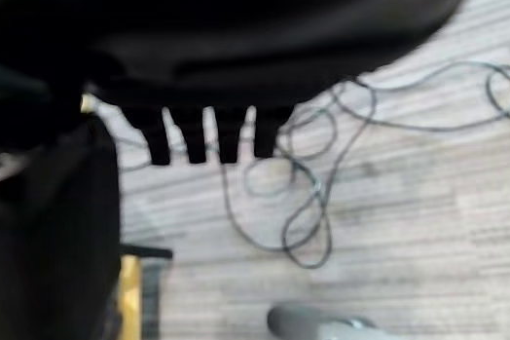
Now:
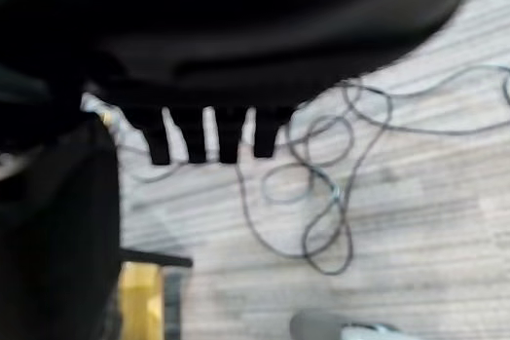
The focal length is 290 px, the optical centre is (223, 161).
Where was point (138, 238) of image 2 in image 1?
hidden
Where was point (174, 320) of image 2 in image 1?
[153, 310]
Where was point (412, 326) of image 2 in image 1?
[386, 320]
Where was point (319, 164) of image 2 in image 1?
[302, 157]
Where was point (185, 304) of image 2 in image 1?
[164, 295]
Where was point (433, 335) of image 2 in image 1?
[406, 329]
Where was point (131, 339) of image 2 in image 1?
hidden
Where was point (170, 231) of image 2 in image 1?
[151, 221]
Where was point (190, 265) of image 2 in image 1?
[170, 256]
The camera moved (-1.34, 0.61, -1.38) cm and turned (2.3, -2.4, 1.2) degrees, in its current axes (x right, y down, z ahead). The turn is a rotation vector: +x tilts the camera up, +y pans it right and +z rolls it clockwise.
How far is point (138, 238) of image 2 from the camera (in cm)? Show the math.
In image 1: hidden, so can't triangulate
Depth ≈ 77.4 cm
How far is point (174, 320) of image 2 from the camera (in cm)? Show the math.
In image 1: (153, 310)
Lens distortion: small
With the camera's turn undone = (153, 310) rotated by (-2.3, 2.4, -1.2) degrees = (168, 325)
Parallax in x = 168 - 174 = -6 px, too small to triangulate
Depth ≈ 64.2 cm
